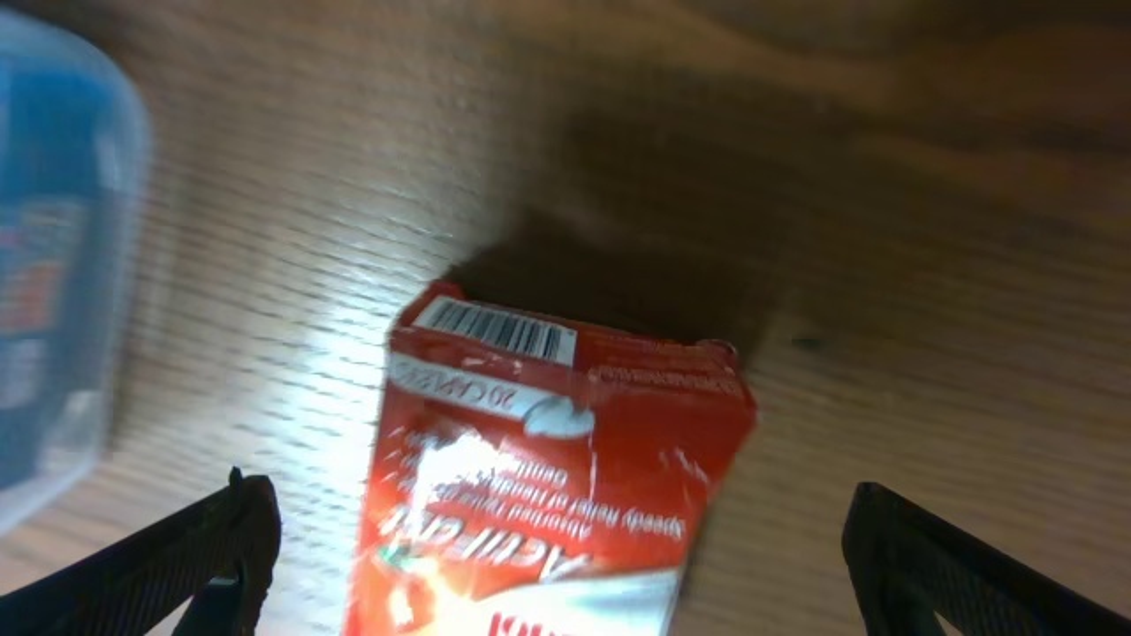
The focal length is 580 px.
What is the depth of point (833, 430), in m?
0.139
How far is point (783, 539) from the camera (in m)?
0.147
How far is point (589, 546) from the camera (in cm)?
10.9
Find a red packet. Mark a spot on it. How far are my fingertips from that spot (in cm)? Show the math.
Where the fingertips would meet: pixel (559, 526), depth ≈ 9.5 cm
Red packet: pixel (568, 424), depth ≈ 10.3 cm
Forward = object depth − fingertip depth = 10.3 − 9.5 = 0.8 cm
Right of the fingertips ≈ 0.2 cm
Down from the fingertips ≈ -1.5 cm
Distance = √(forward² + right² + down²) = √(0.8² + 0.2² + (-1.5)²) = 1.7 cm
